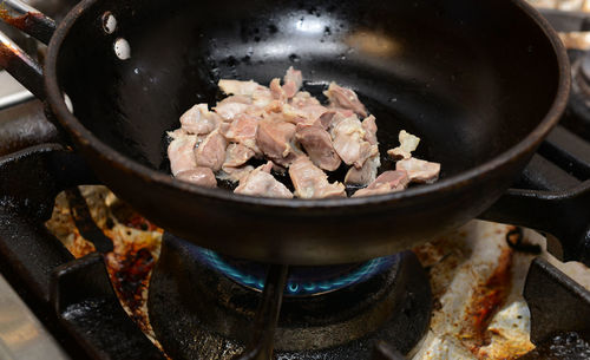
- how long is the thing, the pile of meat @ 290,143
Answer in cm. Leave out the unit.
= 15.5
